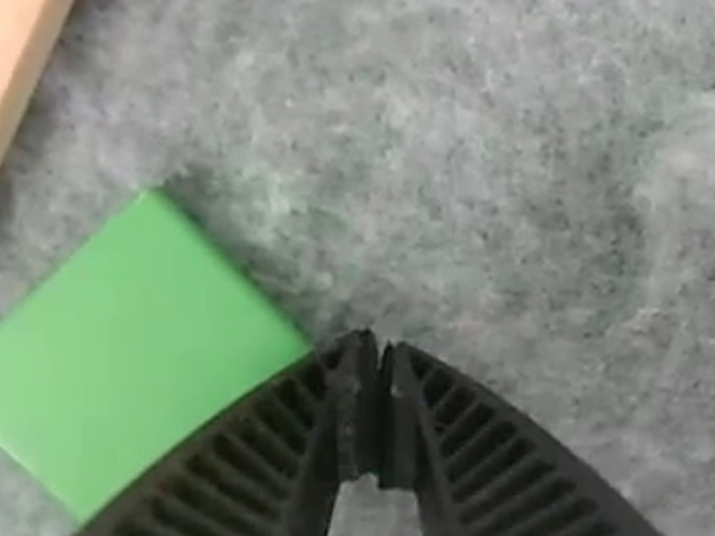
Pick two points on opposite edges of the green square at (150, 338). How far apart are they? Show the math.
Actual size ≈ 3.4 cm
Endpoints: (17, 461), (231, 265)
Size in the image = √((231 - 17)² + (461 - 265)²) = 290 px
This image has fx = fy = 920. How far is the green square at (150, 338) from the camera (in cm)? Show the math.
Distance from the camera = focal length × actual size / size in the image = 920 × 3.4 / 290 = 10.8 cm
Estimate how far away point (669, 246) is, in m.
0.13
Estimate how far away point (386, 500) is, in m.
0.13
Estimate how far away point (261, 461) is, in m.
0.10
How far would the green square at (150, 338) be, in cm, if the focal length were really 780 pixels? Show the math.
Distance from the camera = focal length × actual size / size in the image = 780 × 3.4 / 290 = 9.1 cm
